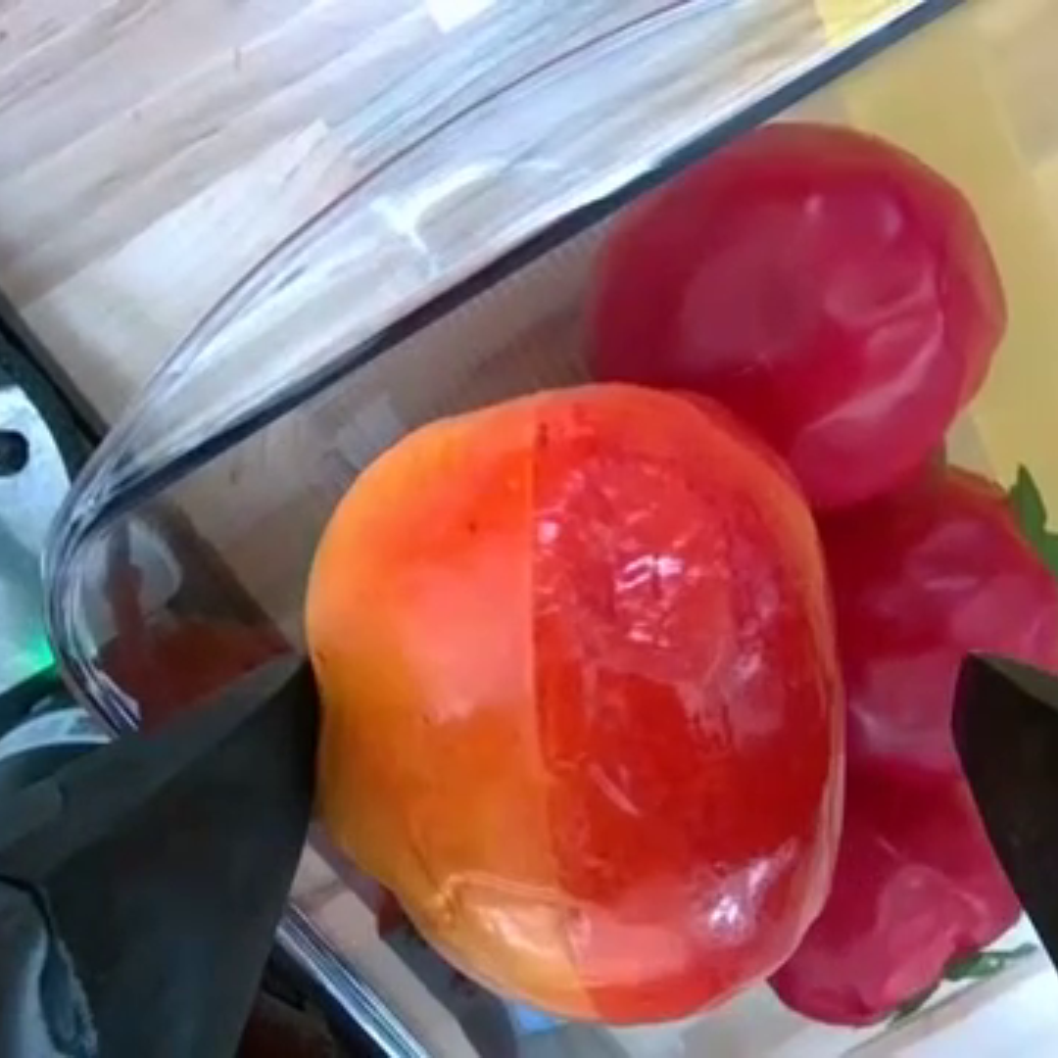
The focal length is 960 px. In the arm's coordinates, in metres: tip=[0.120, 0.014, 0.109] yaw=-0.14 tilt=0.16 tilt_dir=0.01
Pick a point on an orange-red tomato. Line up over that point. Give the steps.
Orange-red tomato: at (589, 692)
Going straight down, the gripper lands at: (641, 705)
Error right in the image: about -0.009 m
Error up in the image: about 0.011 m
Image right, in the arm's axes = (cos(yaw), sin(yaw)) = (cos(-0.14), sin(-0.14)) = (0.990, -0.140)
Image up, in the arm's axes = (-sin(yaw), cos(yaw)) = (0.140, 0.990)
Move = error right * image right + error up * image up = -0.009 * (0.990, -0.140) + 0.011 * (0.140, 0.990) = (-0.007, 0.012) m
Goal = tip + move = (0.120, 0.014) + (-0.007, 0.012) = (0.113, 0.026) m
Distance to move = sqrt((-0.007)^2 + 0.012^2) = 0.014 m
Lined up to begin with (within 0.02 m)? 0.014 < 0.02, so yes
